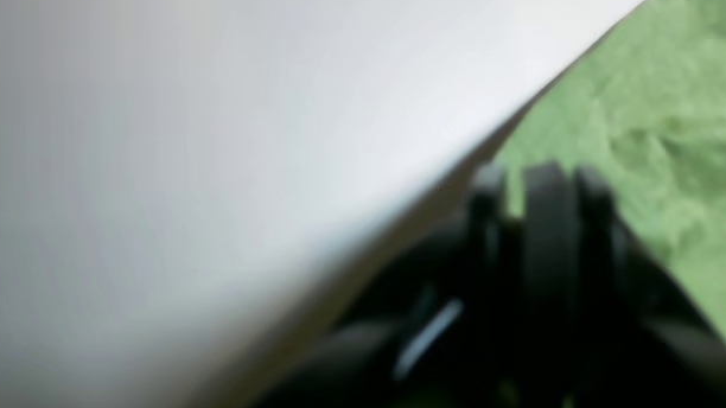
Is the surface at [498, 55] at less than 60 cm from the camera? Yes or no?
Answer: yes
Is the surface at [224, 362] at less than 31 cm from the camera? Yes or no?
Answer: yes
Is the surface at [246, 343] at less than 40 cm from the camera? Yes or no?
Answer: yes
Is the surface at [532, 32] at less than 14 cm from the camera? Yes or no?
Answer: no
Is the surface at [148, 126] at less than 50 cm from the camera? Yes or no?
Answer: yes
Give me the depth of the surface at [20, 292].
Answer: 6.9 in
